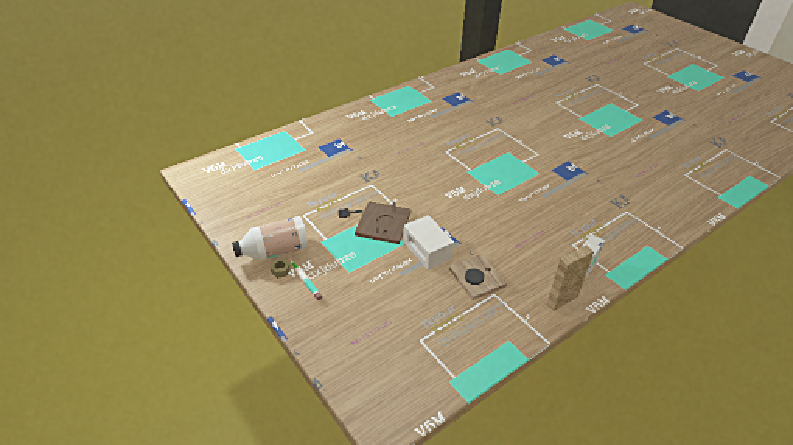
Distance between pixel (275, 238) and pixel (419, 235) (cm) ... 27.5cm
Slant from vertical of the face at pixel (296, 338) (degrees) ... 90 deg
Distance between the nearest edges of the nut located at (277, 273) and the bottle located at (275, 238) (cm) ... 1.0cm
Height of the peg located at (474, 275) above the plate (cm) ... 0.7cm
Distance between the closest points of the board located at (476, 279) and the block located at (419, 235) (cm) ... 1.9cm
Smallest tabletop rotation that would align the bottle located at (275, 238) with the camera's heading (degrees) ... 67 deg
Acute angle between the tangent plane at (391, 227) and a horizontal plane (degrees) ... 4 deg
